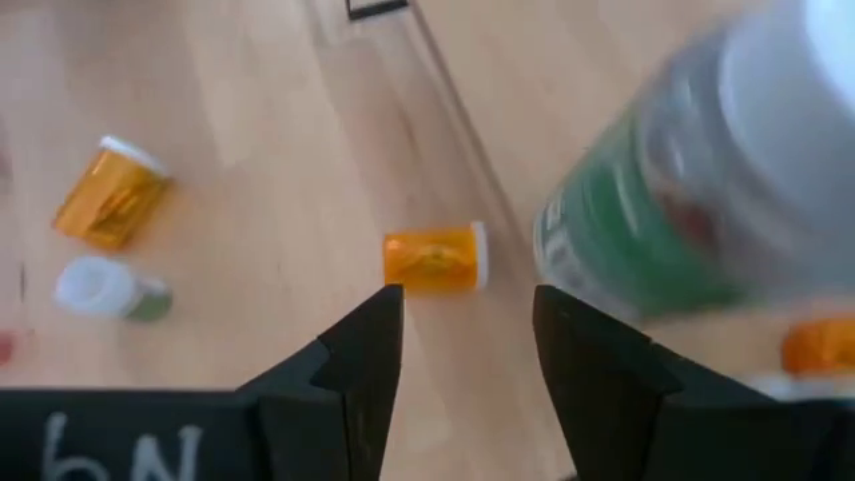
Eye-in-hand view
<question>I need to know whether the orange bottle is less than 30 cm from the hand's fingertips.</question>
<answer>Yes</answer>
